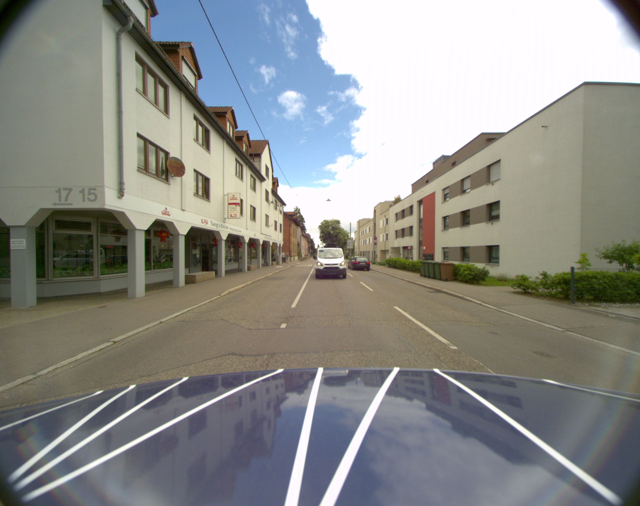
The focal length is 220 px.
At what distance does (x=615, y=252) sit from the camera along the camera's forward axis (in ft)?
27.5

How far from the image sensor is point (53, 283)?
8286mm

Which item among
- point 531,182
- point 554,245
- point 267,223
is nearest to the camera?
point 554,245

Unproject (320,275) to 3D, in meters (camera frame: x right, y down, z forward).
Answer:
(-0.06, 1.19, 13.68)

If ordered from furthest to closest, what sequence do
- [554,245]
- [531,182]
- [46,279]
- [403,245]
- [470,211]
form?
[403,245] > [470,211] > [531,182] > [554,245] > [46,279]

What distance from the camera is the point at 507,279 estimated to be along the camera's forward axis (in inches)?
574

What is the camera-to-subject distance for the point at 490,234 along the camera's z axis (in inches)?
632

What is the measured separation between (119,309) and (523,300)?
528 inches

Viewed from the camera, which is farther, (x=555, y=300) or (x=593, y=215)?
(x=593, y=215)

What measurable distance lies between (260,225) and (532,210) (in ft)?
67.7

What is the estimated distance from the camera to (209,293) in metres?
9.64

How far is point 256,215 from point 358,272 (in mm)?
10939

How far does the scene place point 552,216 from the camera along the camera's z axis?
38.4ft

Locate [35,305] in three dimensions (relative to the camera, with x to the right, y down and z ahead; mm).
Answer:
(-8979, 1566, 7060)

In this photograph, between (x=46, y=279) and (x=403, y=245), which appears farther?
(x=403, y=245)

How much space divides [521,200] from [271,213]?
22642 millimetres

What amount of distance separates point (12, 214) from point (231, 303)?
22.2 feet

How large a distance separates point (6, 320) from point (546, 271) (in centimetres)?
2135

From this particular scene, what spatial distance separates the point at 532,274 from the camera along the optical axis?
12.8 meters

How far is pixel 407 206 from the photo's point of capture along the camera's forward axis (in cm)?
3170

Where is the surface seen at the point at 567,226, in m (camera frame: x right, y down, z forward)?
(12.07, -1.44, 11.01)

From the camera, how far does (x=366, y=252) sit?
6179 cm

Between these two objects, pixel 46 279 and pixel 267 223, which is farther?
pixel 267 223
